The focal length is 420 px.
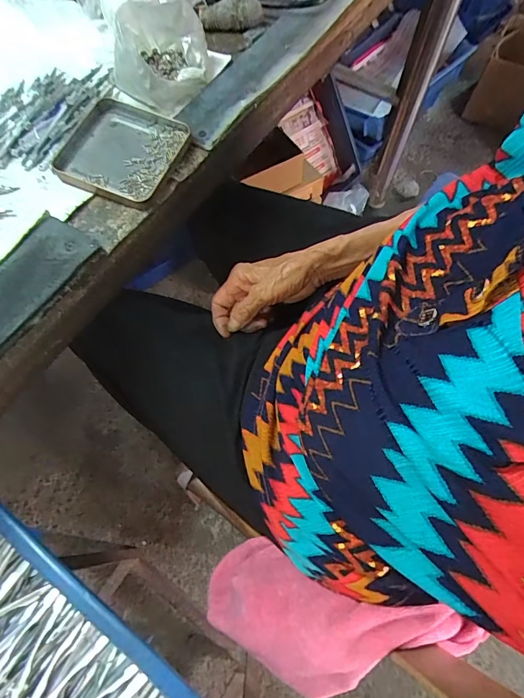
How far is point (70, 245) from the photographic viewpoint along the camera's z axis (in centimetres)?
34.3

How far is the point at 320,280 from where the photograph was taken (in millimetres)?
424

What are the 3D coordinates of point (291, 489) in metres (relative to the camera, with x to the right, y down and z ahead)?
(0.023, 0.109, 0.322)

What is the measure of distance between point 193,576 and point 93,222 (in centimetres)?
73.4

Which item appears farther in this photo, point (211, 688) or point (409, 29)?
point (409, 29)

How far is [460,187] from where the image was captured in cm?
28.3

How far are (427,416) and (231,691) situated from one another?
767mm

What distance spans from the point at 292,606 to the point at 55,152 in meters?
0.470

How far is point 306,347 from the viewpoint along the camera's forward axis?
0.345m

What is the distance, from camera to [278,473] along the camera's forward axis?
0.339m

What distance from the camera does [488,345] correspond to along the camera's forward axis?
18.5cm

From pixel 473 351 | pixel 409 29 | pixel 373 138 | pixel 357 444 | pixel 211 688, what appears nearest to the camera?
pixel 473 351

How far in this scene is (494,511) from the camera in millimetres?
165

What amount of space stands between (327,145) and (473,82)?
2.317 feet

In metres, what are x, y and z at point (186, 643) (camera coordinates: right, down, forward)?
(-0.142, 0.555, 0.785)

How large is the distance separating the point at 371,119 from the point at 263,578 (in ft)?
3.897

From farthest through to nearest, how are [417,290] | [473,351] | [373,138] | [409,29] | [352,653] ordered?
[409,29] > [373,138] > [352,653] > [417,290] > [473,351]

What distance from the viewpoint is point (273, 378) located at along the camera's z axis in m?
0.362

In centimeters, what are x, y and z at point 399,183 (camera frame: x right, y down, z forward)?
(41.9, -50.8, 127.4)

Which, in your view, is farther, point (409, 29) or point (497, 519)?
point (409, 29)

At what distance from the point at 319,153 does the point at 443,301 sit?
1.111 metres

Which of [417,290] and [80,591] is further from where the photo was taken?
[80,591]

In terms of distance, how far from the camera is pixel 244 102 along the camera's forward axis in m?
0.414
